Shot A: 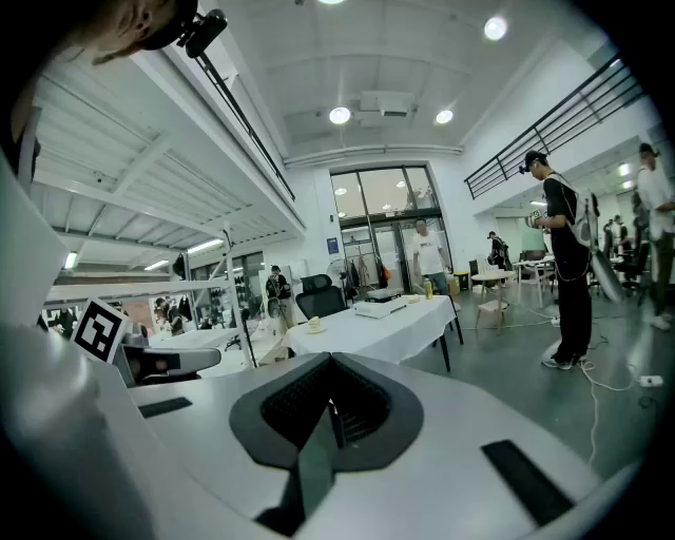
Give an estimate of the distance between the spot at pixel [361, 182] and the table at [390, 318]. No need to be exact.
approx. 5.1 m
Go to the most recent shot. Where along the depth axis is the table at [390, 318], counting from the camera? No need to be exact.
approx. 0.9 m
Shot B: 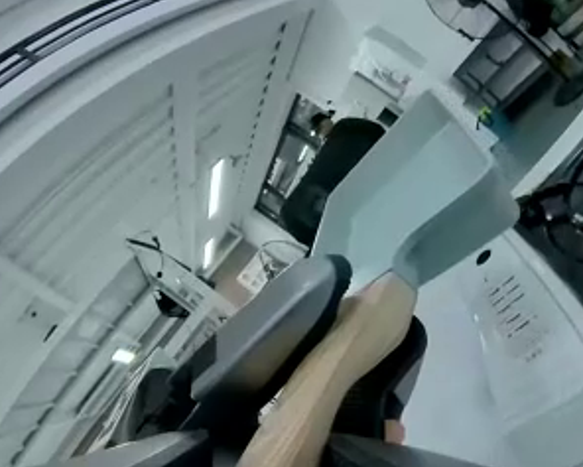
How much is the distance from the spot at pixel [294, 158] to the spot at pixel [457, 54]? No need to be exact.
approx. 2.9 m
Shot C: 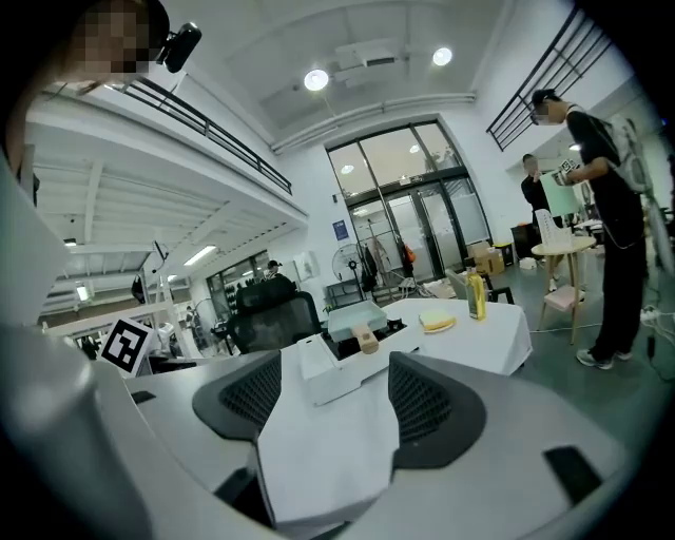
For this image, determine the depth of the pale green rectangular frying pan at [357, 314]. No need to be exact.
approx. 0.5 m
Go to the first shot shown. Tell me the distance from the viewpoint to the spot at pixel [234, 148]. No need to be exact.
approx. 1.3 m
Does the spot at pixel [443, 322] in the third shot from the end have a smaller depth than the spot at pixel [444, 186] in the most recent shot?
yes
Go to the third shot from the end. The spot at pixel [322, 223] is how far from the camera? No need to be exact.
approx. 4.5 m
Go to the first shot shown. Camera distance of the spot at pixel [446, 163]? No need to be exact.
approx. 4.4 m
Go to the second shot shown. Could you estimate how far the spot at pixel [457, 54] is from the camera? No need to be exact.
approx. 2.6 m
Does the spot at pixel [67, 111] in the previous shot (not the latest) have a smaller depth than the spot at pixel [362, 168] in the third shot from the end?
yes
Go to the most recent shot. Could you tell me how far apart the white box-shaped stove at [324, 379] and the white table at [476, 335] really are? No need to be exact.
approx. 0.4 m
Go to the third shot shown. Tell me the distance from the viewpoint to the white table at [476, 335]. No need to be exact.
approx. 0.3 m
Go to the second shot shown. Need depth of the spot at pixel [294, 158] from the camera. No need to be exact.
approx. 5.0 m
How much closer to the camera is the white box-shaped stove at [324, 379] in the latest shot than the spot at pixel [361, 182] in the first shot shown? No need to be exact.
4.5 m
